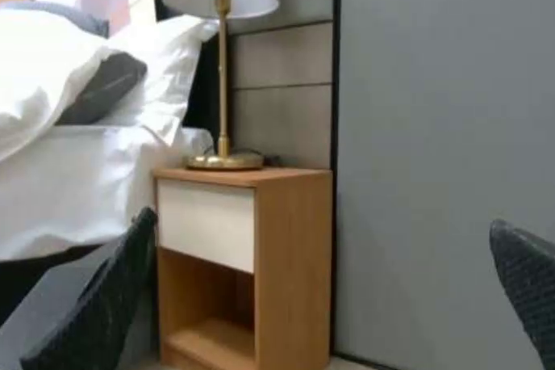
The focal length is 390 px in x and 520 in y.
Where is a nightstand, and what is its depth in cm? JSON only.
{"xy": [244, 237], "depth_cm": 87.4}
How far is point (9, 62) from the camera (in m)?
0.788
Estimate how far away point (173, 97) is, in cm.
112.8
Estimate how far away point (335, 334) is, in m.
1.171
